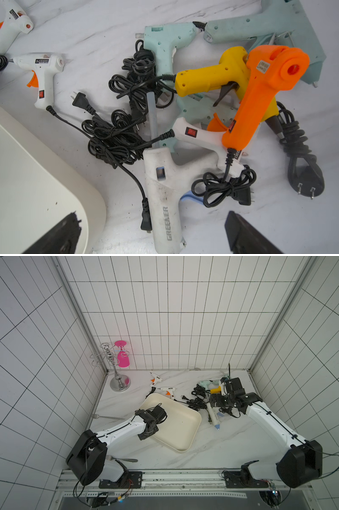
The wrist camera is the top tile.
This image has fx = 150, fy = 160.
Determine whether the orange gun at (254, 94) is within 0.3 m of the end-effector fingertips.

Yep

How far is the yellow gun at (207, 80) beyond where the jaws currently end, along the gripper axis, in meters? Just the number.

0.162

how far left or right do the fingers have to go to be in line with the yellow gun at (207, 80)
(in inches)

2.9 to the right

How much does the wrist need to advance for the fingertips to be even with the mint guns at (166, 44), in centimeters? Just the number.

22.7

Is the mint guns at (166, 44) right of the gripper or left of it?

right

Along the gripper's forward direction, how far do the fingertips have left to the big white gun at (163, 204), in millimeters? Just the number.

82

